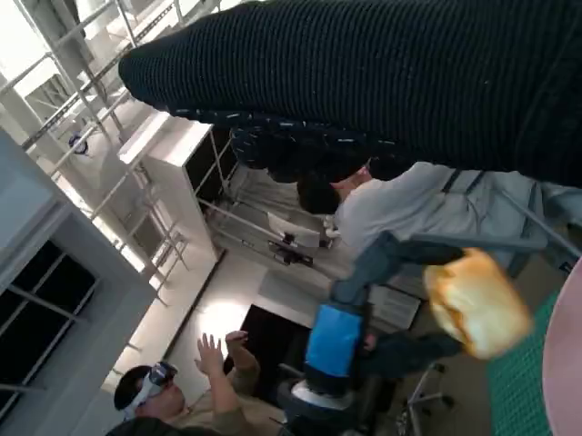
Q1. Locate the glove with one point. If something is missing from the image, reply "absent".
A1. (382, 82)

Q2. Pixel (319, 386) to pixel (255, 15), how far? I need it in meters. Just the number.
A2. 0.288

Q3. By how much does the camera's distance to pixel (369, 263) exceed its distance to pixel (542, 44)? I need it in meters. Just the number.
A3. 0.225

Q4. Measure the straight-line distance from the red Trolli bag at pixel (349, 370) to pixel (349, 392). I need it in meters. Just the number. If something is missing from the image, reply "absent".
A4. absent

Q5. In this picture, how far from the camera is the bread? I need it in meters. Just the number. If something is missing from the image, reply "absent".
A5. 0.241

